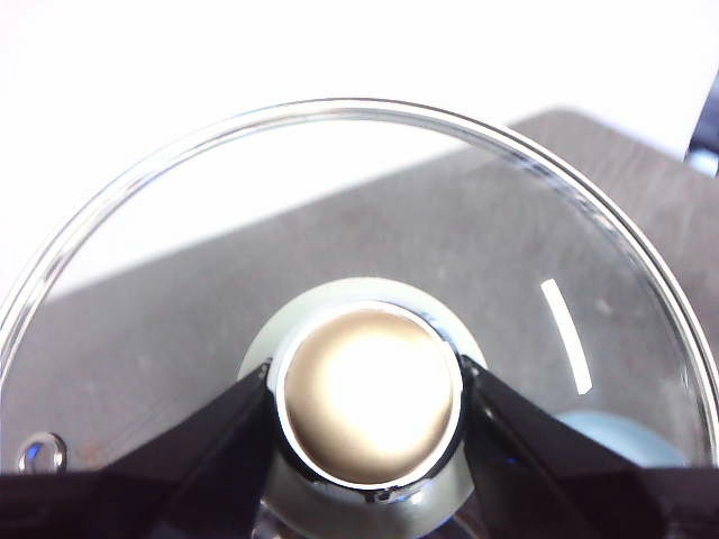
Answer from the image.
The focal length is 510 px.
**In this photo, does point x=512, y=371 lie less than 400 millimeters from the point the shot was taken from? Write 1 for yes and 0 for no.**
0

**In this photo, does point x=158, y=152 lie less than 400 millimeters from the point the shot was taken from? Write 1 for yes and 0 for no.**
1

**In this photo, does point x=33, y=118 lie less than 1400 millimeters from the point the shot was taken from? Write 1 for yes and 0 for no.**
1

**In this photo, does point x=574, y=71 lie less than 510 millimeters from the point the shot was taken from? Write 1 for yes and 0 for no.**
0

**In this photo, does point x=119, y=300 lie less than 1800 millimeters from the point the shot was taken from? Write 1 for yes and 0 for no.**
1

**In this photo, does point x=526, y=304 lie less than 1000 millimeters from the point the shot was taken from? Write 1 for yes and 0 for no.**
1

